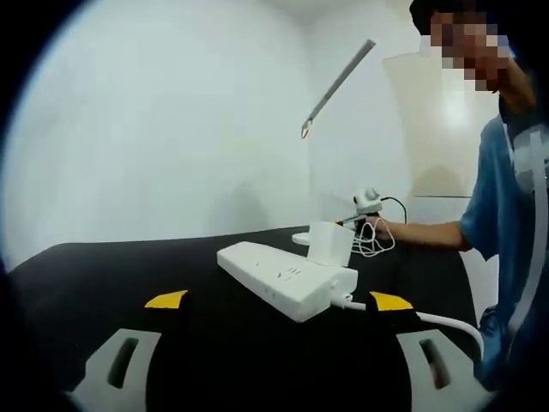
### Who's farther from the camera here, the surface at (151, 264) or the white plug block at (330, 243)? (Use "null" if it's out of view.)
the surface at (151, 264)

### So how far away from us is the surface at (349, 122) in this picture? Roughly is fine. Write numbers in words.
eighty-one centimetres

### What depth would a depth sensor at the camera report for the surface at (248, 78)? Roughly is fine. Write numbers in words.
sixty-six centimetres

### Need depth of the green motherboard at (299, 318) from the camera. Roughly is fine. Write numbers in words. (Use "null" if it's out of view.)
null

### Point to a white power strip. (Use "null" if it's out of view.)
(283, 279)

